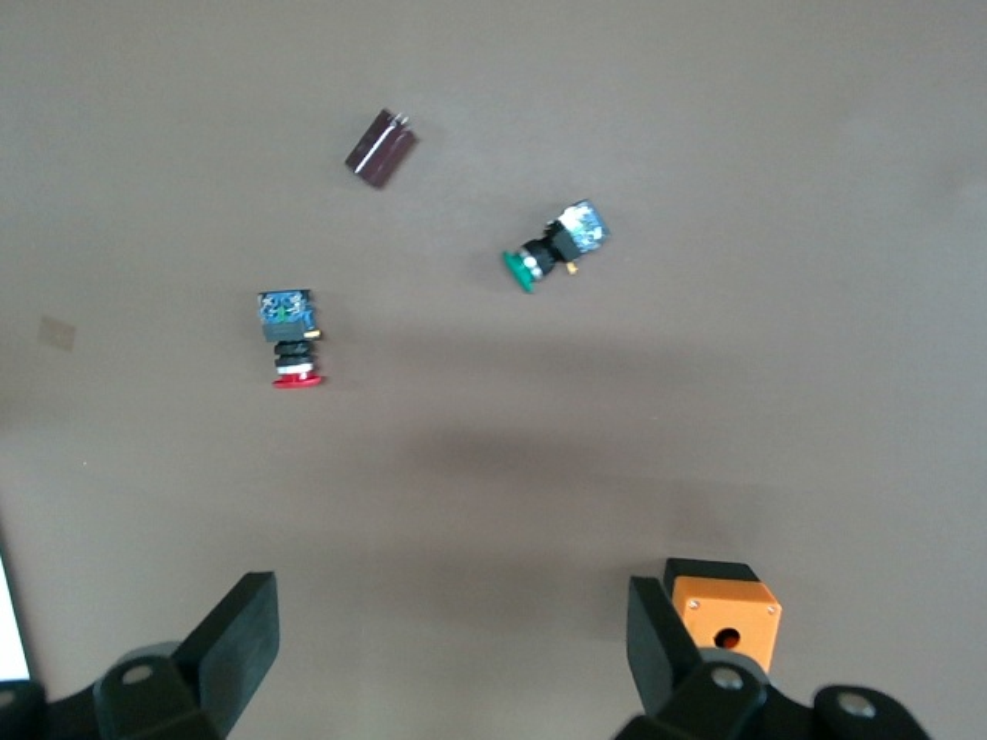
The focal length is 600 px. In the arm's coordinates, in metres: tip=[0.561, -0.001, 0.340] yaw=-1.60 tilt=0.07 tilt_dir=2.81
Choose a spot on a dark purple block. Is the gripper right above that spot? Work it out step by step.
Dark purple block: at (389, 137)
Going straight down, the gripper lands at: (488, 369)
Gap right in the image ≈ -0.069 m
Gap up in the image ≈ 0.181 m
Image right, in the arm's axes = (cos(yaw), sin(yaw)) = (cos(-1.60), sin(-1.60)) = (-0.029, -1.000)
Image up, in the arm's axes = (-sin(yaw), cos(yaw)) = (1.000, -0.029)
Move = gap right * image right + gap up * image up = -0.069 * (-0.029, -1.000) + 0.181 * (1.000, -0.029) = (0.183, 0.064) m
New position = tip + move = (0.561, -0.001) + (0.183, 0.064) = (0.744, 0.063) m
Length of the move = sqrt(0.183^2 + 0.064^2) = 0.194 m
Lined up (within 0.02 m)? 0.194 >= 0.02, so no
